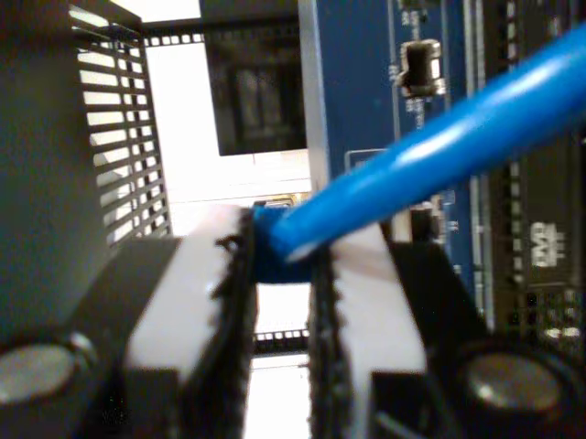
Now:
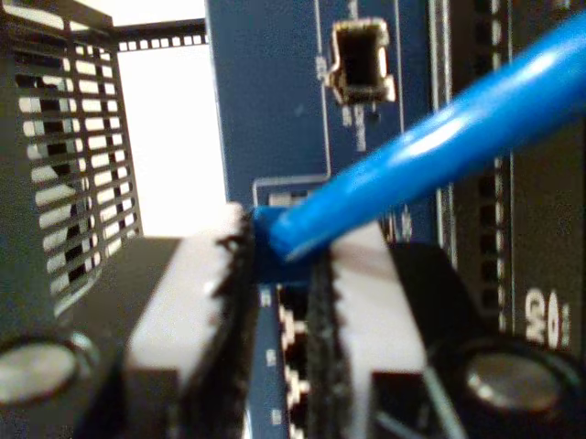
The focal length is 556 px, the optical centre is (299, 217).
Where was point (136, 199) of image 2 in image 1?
[164, 186]
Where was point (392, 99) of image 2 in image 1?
[441, 93]
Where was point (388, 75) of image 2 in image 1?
[439, 78]
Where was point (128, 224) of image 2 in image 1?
[157, 210]
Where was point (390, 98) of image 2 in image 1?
[440, 93]
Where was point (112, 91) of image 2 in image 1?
[141, 86]
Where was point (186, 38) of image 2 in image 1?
[193, 36]
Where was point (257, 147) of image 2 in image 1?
[348, 127]
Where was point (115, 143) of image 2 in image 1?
[145, 134]
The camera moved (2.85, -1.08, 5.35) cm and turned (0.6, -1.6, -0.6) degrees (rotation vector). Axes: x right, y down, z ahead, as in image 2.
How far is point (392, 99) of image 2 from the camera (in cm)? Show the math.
Same point in image 1: (441, 93)
Lens distortion: small
Without the rotation = (441, 93) rotated by (-0.6, 1.6, 0.6) degrees = (459, 100)
Shift in x = 459 - 392 = 67 px
Pixels from centre = 459 - 299 = 160 px
Depth = (focal length · move right - pixels from centre · move ahead) / shift = (556 · 2.85 - 160 · 5.35) / 67 = (1584.6 - 856) / 67 = 728.6 / 67 = 10.9 cm
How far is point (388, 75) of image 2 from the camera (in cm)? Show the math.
Same point in image 1: (439, 78)
Lens distortion: small
Without the rotation = (439, 78) rotated by (-0.6, 1.6, 0.6) degrees = (457, 85)
Shift in x = 457 - 388 = 69 px
Pixels from centre = 457 - 299 = 158 px
Depth = (focal length · move right - pixels from centre · move ahead) / shift = (556 · 2.85 - 158 · 5.35) / 69 = (1584.6 - 845.3) / 69 = 739.3 / 69 = 10.7 cm
